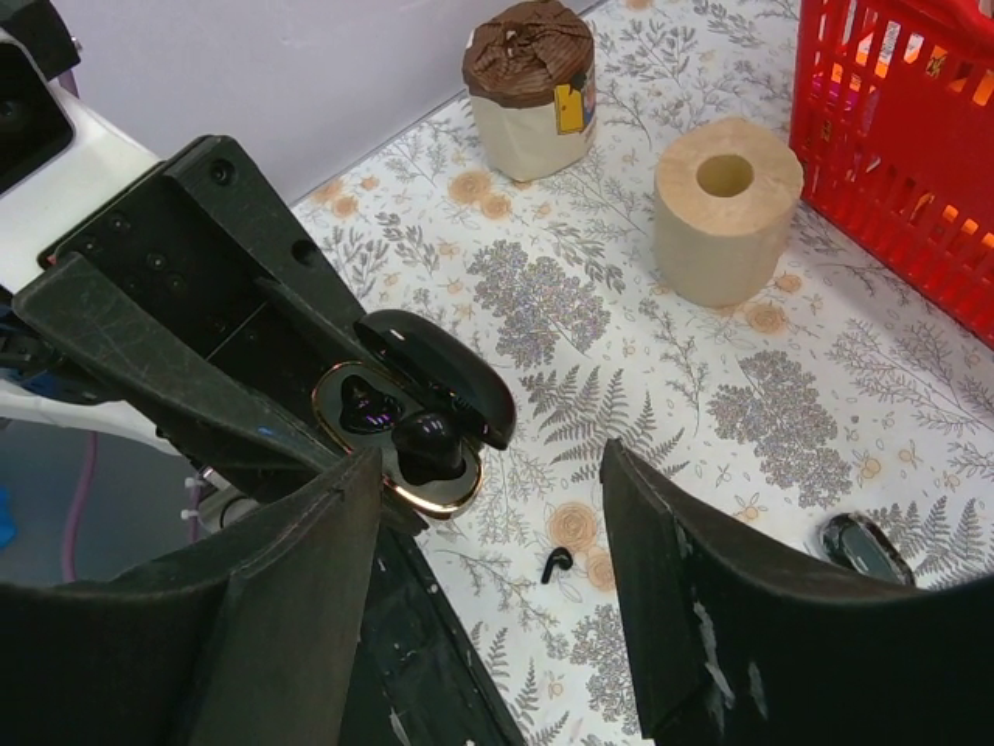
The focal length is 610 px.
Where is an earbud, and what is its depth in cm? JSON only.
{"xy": [426, 439], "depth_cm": 15.4}
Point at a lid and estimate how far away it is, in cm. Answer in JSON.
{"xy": [420, 350], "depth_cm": 15.8}
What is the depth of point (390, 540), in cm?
51.6
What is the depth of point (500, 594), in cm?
47.6
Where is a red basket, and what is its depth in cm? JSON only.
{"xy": [892, 123], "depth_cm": 39.5}
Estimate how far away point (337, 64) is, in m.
0.650
